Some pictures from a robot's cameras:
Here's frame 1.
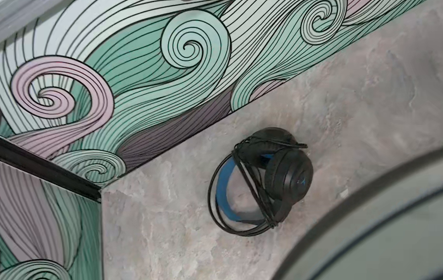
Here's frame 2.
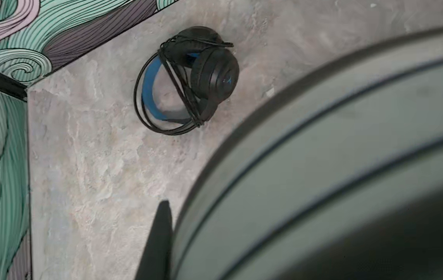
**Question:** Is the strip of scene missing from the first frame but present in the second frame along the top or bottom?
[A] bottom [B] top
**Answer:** A

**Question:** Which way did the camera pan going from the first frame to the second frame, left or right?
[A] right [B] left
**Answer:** A

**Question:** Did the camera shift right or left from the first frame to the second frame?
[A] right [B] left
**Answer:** A

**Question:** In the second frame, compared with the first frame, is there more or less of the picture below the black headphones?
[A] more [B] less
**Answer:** A

